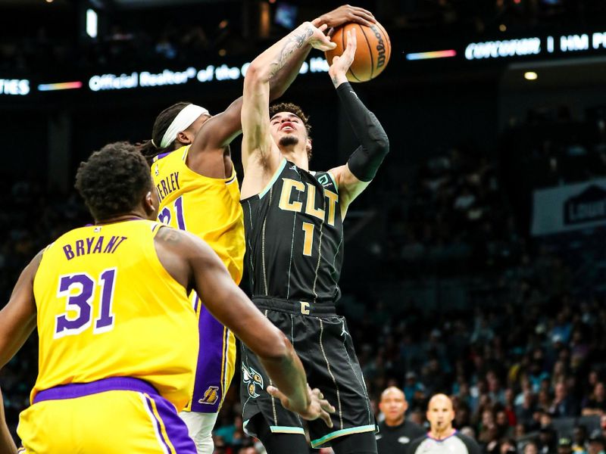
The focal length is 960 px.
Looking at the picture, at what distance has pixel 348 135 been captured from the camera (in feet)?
77.8

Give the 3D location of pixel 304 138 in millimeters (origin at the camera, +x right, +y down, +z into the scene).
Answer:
(11, -502, 5402)

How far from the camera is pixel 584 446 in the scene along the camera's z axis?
10852 mm

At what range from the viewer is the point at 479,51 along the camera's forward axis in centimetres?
1881

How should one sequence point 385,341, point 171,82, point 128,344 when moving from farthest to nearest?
point 171,82, point 385,341, point 128,344

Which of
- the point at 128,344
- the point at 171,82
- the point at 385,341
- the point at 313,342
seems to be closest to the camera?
the point at 128,344

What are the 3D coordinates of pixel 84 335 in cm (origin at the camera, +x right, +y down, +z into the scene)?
(-71, 35, 311)

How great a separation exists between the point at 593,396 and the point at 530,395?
0.84 metres

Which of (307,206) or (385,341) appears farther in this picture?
(385,341)

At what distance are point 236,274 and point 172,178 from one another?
0.64 m

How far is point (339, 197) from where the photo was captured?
5.27 metres

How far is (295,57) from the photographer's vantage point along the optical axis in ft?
17.0

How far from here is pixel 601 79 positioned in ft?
71.7

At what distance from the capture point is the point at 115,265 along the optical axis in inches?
124

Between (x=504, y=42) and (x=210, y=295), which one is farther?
(x=504, y=42)

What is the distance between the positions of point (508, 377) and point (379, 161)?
9.67 metres

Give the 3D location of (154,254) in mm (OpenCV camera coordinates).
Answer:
(-493, 92, 3178)

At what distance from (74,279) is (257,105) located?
1.95m

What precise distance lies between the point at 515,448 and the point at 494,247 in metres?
7.70

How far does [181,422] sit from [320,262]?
189 cm

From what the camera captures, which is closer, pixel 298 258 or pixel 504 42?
pixel 298 258

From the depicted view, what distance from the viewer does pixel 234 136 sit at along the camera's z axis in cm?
515

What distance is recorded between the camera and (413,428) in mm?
9438
